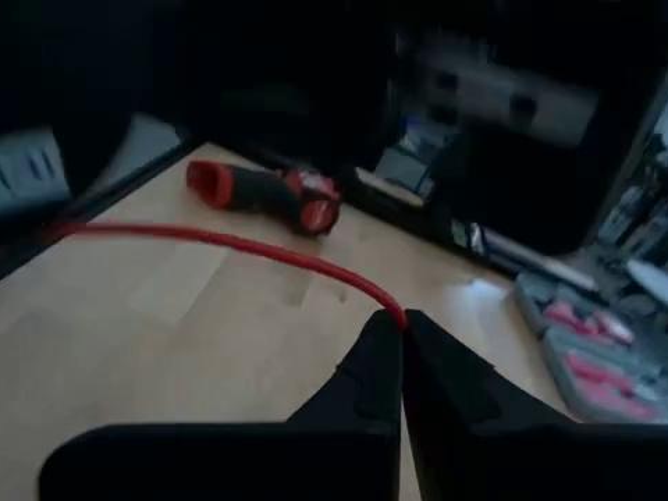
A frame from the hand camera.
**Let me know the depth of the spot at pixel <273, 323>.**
Maybe 39.6 cm.

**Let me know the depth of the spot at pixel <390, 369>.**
Maybe 7.2 cm.

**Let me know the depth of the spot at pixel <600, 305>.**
Maybe 71.3 cm.

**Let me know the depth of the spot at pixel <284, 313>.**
Maybe 41.3 cm.

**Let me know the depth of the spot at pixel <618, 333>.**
Maybe 63.6 cm.

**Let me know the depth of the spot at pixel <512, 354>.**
Maybe 51.5 cm.

